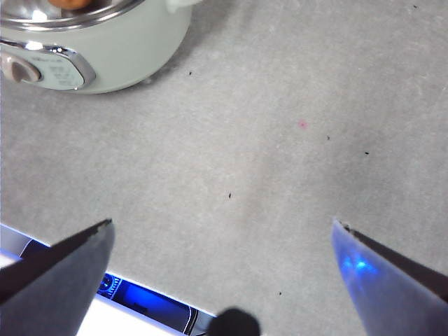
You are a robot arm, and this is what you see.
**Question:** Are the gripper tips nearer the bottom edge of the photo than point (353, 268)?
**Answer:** no

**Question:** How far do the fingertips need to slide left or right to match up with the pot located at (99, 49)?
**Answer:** 12.0 cm left

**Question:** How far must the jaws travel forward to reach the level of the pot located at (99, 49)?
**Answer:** 19.8 cm

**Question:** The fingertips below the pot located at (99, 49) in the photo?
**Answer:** yes

